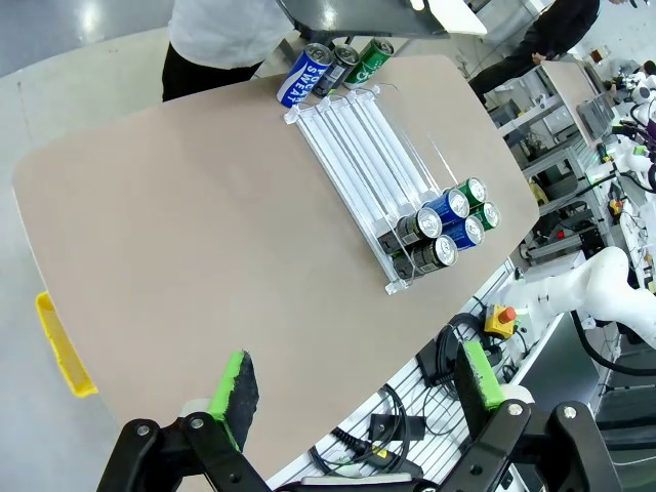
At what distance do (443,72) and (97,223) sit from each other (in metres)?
0.978

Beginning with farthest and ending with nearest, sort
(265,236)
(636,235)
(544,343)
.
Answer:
(636,235)
(544,343)
(265,236)

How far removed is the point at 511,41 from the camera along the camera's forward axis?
10.752 ft

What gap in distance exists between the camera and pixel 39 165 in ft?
1.399

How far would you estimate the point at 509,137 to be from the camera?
228.6 centimetres

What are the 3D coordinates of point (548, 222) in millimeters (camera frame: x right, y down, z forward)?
(1686, -212, 2479)

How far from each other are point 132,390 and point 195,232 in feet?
0.798

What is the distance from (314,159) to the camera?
658 millimetres

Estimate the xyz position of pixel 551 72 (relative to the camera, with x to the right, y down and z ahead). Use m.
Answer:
(1.351, -1.073, 1.765)

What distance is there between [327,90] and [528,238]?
2342 millimetres

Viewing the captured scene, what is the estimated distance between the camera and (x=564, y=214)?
8.227 feet

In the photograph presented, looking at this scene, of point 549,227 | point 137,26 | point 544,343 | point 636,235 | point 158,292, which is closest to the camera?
point 158,292

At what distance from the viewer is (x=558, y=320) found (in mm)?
1090

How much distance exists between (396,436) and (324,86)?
2.439 feet

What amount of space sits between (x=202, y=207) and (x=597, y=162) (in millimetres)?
2626

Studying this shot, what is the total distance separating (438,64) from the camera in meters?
0.979

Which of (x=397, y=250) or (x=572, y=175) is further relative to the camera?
(x=572, y=175)

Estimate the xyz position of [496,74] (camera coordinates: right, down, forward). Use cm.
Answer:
(121.7, -126.8, 227.2)

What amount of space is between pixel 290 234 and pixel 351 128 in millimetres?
269

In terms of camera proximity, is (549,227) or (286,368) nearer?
(286,368)

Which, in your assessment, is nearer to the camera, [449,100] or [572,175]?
[449,100]

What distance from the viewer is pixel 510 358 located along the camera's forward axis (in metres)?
0.990

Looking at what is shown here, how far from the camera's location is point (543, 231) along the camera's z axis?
8.119ft
